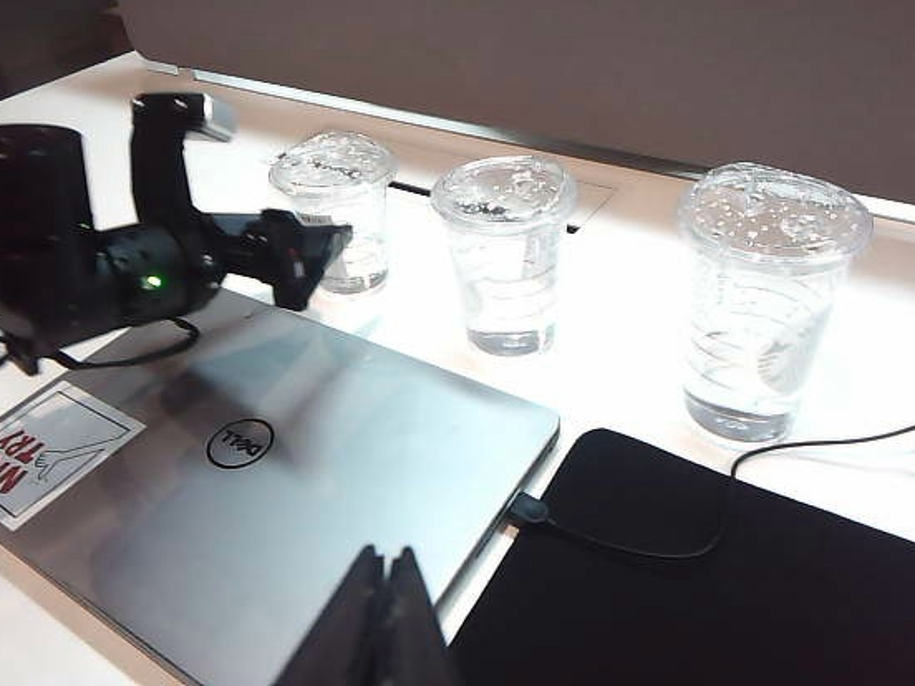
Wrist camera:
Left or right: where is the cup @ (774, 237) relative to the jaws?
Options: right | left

right

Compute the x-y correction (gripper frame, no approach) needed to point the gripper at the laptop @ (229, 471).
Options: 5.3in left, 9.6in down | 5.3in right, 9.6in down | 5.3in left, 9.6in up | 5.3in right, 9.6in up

5.3in left, 9.6in down

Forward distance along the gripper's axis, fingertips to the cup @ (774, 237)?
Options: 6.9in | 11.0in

11.0in

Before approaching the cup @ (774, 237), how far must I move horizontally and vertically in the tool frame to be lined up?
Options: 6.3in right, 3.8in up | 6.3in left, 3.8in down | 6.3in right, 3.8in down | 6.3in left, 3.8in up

6.3in right, 3.8in down

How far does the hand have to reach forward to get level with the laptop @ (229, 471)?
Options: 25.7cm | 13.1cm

25.7cm

